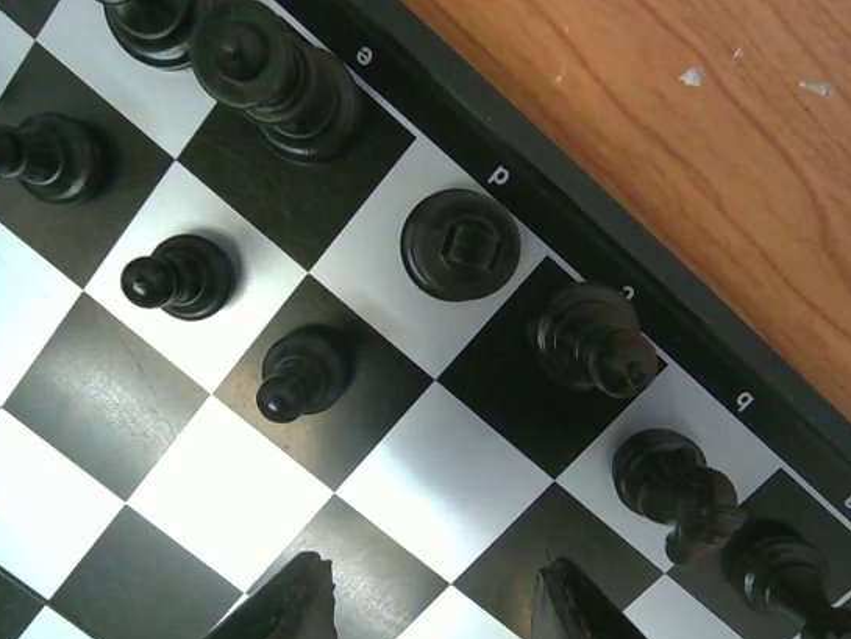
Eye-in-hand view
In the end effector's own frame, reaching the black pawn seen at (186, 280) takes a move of 42 millimetres to the left, 42 millimetres up and 26 millimetres forward.
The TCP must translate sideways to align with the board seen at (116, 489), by 67 millimetres to the left.
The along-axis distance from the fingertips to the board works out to 31 millimetres.
